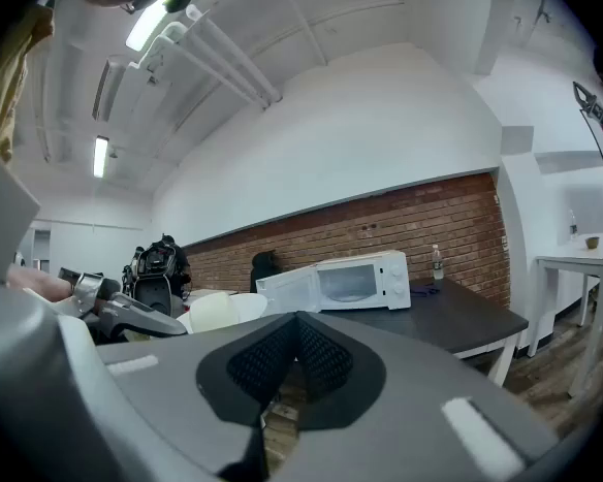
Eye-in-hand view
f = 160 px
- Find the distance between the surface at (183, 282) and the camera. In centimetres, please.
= 133.7
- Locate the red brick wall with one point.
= (435, 217)
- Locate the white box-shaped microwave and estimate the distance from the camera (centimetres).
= (345, 281), 96.7 centimetres
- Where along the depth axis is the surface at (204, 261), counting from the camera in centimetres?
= 211.7
